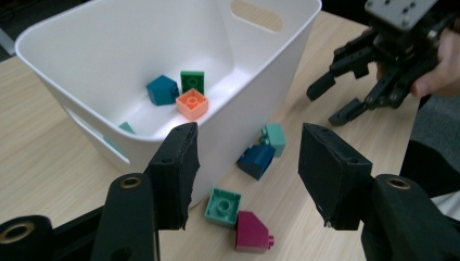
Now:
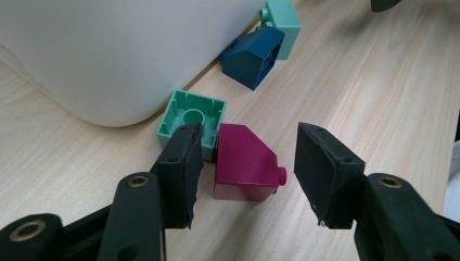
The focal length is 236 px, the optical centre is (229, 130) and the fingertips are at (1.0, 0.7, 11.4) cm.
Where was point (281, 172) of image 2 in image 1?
[271, 238]
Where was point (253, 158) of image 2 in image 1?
[255, 231]
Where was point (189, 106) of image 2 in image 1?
[221, 196]
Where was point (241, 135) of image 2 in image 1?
[250, 218]
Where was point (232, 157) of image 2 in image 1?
[245, 230]
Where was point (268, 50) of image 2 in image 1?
[266, 158]
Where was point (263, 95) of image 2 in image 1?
[264, 183]
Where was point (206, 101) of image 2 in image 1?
[231, 194]
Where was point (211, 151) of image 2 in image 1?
[233, 225]
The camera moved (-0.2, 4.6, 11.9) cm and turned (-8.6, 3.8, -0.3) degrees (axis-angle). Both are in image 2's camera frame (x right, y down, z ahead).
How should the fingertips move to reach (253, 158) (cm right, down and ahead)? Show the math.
Same point in image 1: (255, 231)
Lens distortion: small
Corrected for the turn = (255, 231) rotated by (8.6, -3.8, 0.3) degrees = (238, 191)
Parallax in y = 191 - 158 = 33 px
Pixels from centre = 191 - 130 = 61 px
Depth = (focal length · move down - pixels from centre · move ahead) / parallax = (236 · 4.6 - 61 · 11.9) / 33 = (1085.6 - 725.9) / 33 = 359.7 / 33 = 10.9 cm
Right of the camera = (x - centre x) · depth / focal length = (253 - 229) · 10.9 / 236 = 1.1 cm
Down from the camera = (y - centre y) · depth / focal length = (158 - 130) · 10.9 / 236 = 1.3 cm
Offset = (right, down, depth) - fingertips = (1.1, 1.3, 10.9) - (1.0, 0.7, 11.4) = (0.1, 0.6, -0.5) cm
Would closing now pinch that exact spot? yes
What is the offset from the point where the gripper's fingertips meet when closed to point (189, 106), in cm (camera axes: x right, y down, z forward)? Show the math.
Same point in image 1: (221, 196)
Lens distortion: small
Corrected for the turn = (221, 196) rotated by (8.6, -3.8, 0.3) degrees = (205, 159)
Parallax in y = 159 - 106 = 53 px
Pixels from centre = 159 - 130 = 29 px
Depth = (focal length · move down - pixels from centre · move ahead) / parallax = (236 · 4.6 - 29 · 11.9) / 53 = (1085.6 - 345.1) / 53 = 740.5 / 53 = 14.0 cm
Right of the camera = (x - centre x) · depth / focal length = (189 - 229) · 14.0 / 236 = -2.4 cm
Down from the camera = (y - centre y) · depth / focal length = (106 - 130) · 14.0 / 236 = -1.4 cm
Offset = (right, down, depth) - fingertips = (-2.4, -1.4, 14.0) - (1.0, 0.7, 11.4) = (-3.4, -2.1, 2.6) cm
Would closing now pinch that exact spot? no
